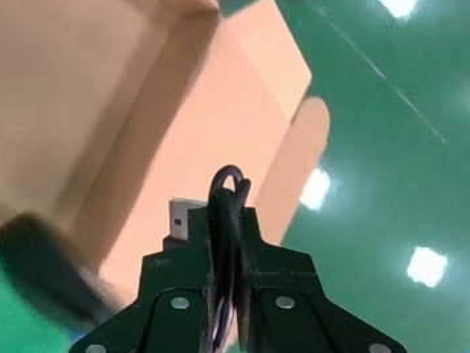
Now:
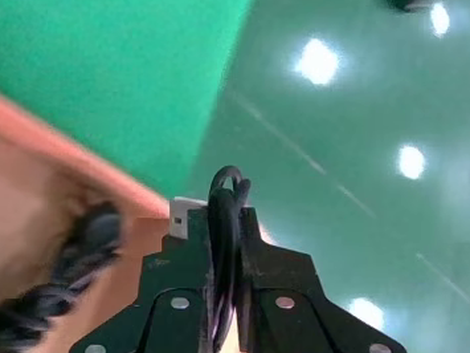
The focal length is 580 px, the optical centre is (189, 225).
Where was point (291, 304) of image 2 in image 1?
on the gripper
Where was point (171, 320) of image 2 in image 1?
on the gripper
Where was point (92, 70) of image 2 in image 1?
out of view
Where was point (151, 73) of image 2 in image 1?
out of view
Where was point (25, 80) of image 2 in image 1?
out of view
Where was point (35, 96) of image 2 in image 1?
out of view
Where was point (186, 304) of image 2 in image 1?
on the gripper
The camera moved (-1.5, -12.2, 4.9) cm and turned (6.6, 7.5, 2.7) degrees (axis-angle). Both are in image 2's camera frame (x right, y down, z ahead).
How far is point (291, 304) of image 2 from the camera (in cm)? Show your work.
In image 1: it moves with the camera, so can't triangulate
Estimated depth ≈ 11.3 cm
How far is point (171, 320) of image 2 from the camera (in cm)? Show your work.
In image 1: it moves with the camera, so can't triangulate
Estimated depth ≈ 10.8 cm
